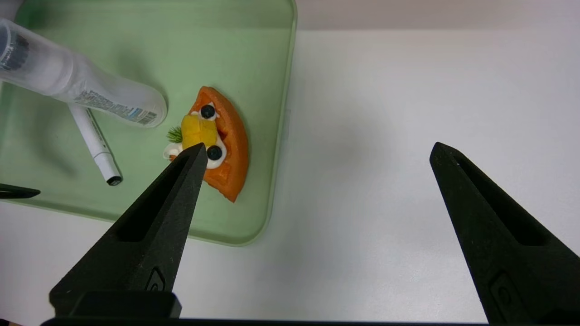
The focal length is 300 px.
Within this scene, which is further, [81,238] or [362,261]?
[81,238]

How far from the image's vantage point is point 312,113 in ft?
0.964

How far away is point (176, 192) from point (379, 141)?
0.730 feet

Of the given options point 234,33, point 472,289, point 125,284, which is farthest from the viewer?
point 234,33

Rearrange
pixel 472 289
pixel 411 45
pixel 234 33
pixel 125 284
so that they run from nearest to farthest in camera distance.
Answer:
pixel 125 284 → pixel 472 289 → pixel 411 45 → pixel 234 33

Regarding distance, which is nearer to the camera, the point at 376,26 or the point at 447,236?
the point at 447,236

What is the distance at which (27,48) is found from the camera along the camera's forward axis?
0.194 meters

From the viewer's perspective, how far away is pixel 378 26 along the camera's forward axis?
0.947ft

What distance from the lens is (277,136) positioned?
29.5 centimetres

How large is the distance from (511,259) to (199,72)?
32.7 centimetres

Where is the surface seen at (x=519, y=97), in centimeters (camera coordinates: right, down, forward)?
(19.8, -5.9, 25.4)

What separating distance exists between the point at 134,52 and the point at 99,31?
0.065 metres

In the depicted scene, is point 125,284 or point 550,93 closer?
point 125,284

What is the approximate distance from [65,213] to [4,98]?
191mm

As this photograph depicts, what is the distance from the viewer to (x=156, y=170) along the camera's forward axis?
0.325m

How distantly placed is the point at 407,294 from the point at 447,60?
21.5cm

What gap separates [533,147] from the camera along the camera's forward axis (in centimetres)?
24.7

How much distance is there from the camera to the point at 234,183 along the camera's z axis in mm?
270

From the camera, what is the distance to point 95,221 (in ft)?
1.108

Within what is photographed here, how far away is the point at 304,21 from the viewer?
0.307 m

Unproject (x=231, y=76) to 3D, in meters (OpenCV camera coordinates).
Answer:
(-0.065, -0.095, 0.316)

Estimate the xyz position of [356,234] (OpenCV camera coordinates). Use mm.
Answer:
(59, 64, 271)
